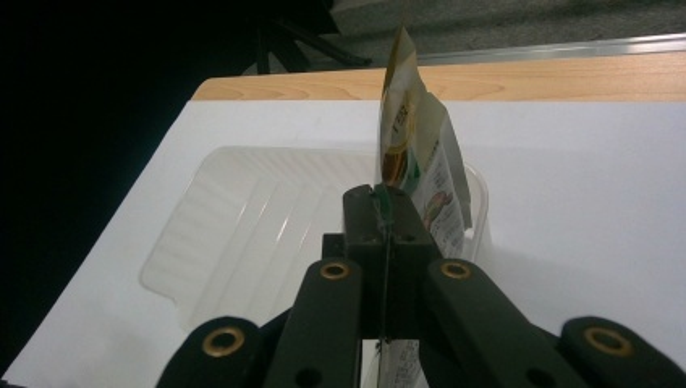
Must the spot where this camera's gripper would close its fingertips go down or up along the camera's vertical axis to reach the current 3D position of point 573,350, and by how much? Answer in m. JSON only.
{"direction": "down", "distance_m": 0.017}

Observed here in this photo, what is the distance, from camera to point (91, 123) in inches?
32.51

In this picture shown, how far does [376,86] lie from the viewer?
40.0 cm

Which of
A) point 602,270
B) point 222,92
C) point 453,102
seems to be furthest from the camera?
point 222,92

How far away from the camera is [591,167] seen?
233 millimetres

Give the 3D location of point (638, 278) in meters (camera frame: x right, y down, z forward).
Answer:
(0.164, 0.047, 0.194)

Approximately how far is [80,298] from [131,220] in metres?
0.116

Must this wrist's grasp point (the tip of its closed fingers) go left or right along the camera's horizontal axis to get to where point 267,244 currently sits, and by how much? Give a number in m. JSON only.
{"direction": "left", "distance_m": 0.066}

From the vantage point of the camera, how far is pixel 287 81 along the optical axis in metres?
0.497

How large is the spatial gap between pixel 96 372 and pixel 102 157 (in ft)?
2.066

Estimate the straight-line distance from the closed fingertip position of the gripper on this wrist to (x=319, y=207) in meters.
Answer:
0.157

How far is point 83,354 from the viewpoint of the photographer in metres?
0.401

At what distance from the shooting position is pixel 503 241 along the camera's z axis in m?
0.237

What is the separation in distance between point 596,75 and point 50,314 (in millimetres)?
684

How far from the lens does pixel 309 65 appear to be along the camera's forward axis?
1.666 m

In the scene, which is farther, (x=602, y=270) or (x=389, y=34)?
(x=389, y=34)

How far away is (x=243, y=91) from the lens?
1.774ft

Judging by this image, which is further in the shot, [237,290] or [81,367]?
[81,367]

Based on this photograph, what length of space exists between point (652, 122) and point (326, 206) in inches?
8.86

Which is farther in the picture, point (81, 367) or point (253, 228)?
point (81, 367)

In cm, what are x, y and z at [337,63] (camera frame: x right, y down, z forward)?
(-2.3, -59.0, 159.7)

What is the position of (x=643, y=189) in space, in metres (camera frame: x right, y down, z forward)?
(0.183, -0.002, 0.212)

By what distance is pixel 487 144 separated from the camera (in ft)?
0.911

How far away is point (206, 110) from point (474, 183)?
47.5 centimetres

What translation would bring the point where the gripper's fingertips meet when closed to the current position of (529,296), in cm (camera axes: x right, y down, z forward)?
(10.6, 5.7, 10.2)

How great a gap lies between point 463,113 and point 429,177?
0.619ft

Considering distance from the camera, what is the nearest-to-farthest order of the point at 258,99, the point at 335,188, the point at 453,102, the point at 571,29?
1. the point at 335,188
2. the point at 453,102
3. the point at 258,99
4. the point at 571,29
